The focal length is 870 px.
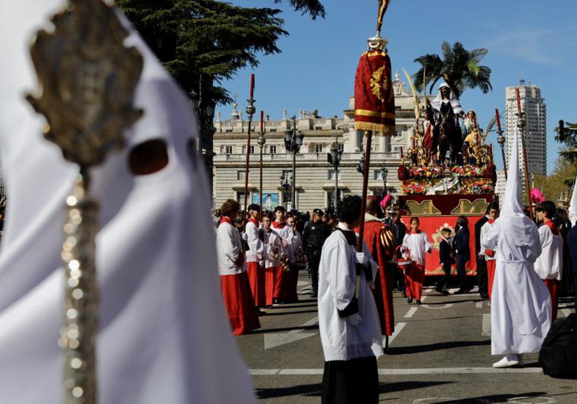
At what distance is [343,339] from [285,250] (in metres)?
11.9

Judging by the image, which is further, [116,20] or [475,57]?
[475,57]

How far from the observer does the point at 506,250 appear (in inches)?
387

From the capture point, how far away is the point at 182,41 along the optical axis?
68.1 feet

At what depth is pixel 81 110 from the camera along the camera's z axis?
118 centimetres

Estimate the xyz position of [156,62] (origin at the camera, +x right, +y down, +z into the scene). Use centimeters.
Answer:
(-26, -28, 173)

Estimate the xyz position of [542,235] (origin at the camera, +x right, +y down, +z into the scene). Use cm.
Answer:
(351, 47, 1204)

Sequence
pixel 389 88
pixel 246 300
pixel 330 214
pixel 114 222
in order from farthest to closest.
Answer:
1. pixel 330 214
2. pixel 246 300
3. pixel 389 88
4. pixel 114 222

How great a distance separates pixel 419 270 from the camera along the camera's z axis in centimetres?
1716

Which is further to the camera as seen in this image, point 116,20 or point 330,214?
point 330,214

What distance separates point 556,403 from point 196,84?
14.0 metres

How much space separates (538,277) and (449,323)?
155 inches

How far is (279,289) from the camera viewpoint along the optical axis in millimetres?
17938

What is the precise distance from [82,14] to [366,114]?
6591mm

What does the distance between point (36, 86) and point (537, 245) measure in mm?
9212

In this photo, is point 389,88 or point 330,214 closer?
point 389,88

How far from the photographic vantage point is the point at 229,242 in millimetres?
12602

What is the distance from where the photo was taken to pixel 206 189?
6.01 ft

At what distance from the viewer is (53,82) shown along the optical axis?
46.0 inches

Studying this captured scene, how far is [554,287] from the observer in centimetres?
1173

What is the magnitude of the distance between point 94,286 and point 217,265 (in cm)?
70

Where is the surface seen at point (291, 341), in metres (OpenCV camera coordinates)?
(0.04, 1.89, 11.77)

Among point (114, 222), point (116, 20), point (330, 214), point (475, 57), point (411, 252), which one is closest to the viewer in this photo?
point (116, 20)
